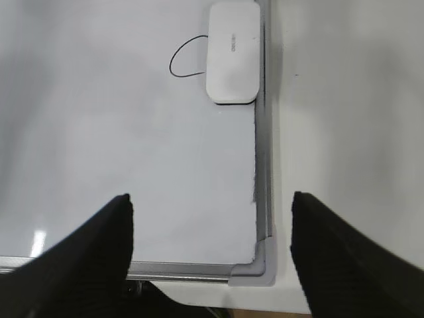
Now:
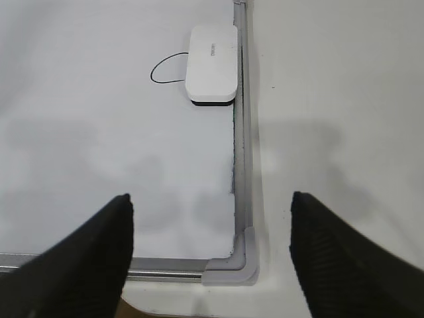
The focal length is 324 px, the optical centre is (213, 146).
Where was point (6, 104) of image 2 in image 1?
[33, 104]
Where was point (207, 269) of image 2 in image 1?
[233, 275]
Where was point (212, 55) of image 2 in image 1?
[232, 50]
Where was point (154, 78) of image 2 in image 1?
[172, 70]
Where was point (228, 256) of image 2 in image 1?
[251, 261]
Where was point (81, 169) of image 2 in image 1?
[114, 176]
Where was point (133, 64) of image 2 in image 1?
[150, 53]
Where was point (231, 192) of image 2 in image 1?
[253, 201]
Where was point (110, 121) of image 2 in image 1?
[135, 124]
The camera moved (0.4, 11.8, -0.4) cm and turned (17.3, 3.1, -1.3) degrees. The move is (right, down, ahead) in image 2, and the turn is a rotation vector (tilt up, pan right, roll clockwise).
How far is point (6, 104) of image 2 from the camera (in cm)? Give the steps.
Match in image 1: (33, 104)
Lens distortion: small
Corrected for the turn = (33, 104) rotated by (-17.3, -3.1, 1.3) degrees = (8, 198)
Disparity in y = 198 - 104 = 94 px
Pixels from centre = 198 - 146 = 52 px
Depth = (focal length · move down - pixels from centre · move ahead) / disparity = (324 · 11.8 - 52 · (-0.4)) / 94 = (3823.2 - (-20.8)) / 94 = 3844 / 94 = 40.9 cm
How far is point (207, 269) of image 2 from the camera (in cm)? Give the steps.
Match in image 1: (233, 275)
Lens distortion: small
Corrected for the turn = (233, 275) rotated by (-17.3, -3.1, 1.3) degrees = (213, 408)
Disparity in y = 408 - 269 = 139 px
Pixels from centre = 408 - 146 = 262 px
Depth = (focal length · move down - pixels from centre · move ahead) / disparity = (324 · 11.8 - 262 · (-0.4)) / 139 = (3823.2 - (-104.8)) / 139 = 3928 / 139 = 28.3 cm
